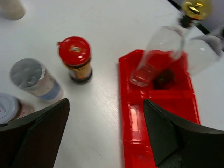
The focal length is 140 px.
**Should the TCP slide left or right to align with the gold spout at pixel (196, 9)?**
right

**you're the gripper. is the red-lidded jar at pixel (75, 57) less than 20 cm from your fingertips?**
Yes

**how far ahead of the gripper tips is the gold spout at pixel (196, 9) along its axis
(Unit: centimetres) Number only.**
9.8

